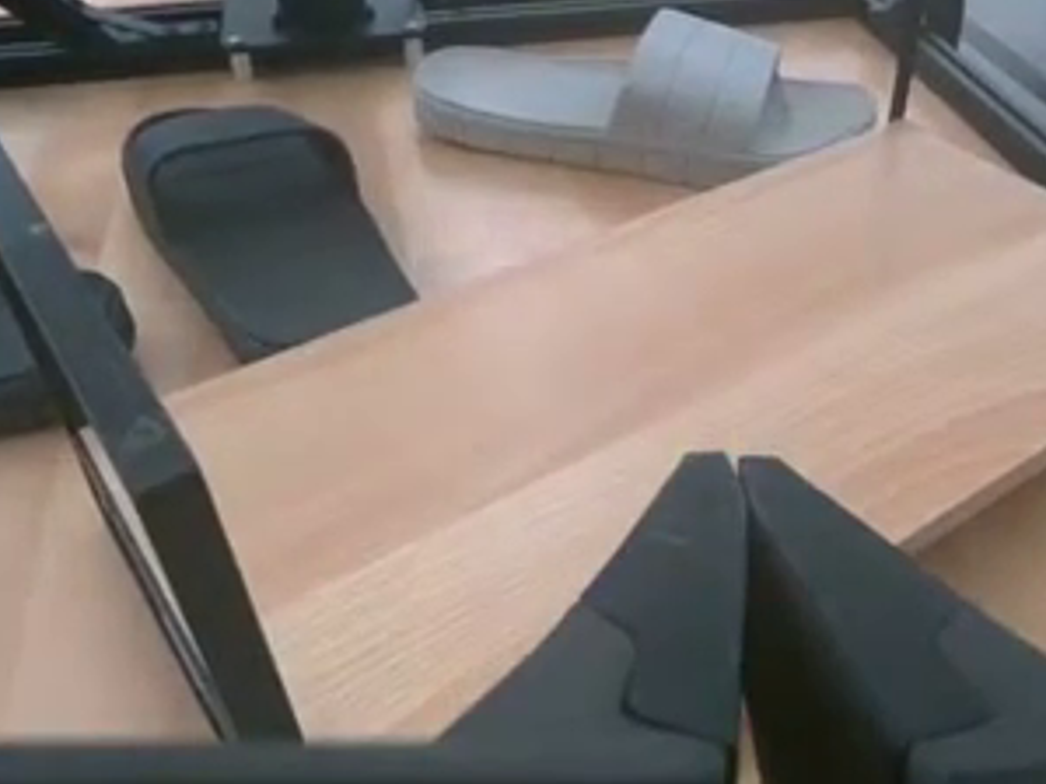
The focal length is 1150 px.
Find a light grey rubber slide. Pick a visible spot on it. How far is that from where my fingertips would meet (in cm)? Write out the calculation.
Where the fingertips would meet: at (745, 528), depth ≈ 10.9 cm
Light grey rubber slide: at (683, 113), depth ≈ 58.4 cm
Ahead = object depth - fingertip depth = 58.4 - 10.9 = 47.5 cm
Right of the fingertips ≈ 1.5 cm
Down from the fingertips ≈ -13.1 cm
Total distance = √(ahead² + right² + down²) = √(47.5² + 1.5² + (-13.1)²) = 49.3 cm
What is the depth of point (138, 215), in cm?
56.0
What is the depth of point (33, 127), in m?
0.643
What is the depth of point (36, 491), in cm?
41.0
